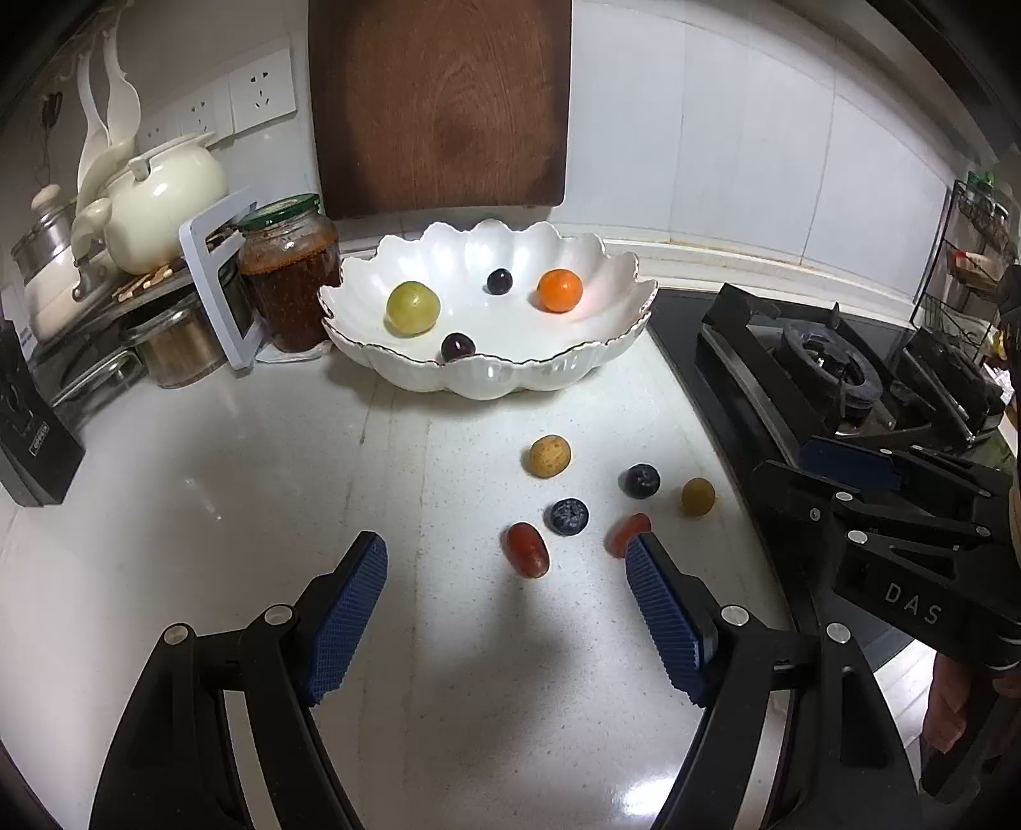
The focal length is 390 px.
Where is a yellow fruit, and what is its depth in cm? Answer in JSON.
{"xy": [551, 453], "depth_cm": 23.3}
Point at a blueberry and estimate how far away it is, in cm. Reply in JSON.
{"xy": [568, 517], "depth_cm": 21.3}
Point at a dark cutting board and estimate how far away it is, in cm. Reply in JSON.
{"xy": [441, 102], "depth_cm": 28.6}
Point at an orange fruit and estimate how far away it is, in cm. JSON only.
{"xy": [561, 289], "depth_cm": 35.0}
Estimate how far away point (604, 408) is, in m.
0.29
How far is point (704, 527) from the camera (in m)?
0.22
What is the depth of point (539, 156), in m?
0.34
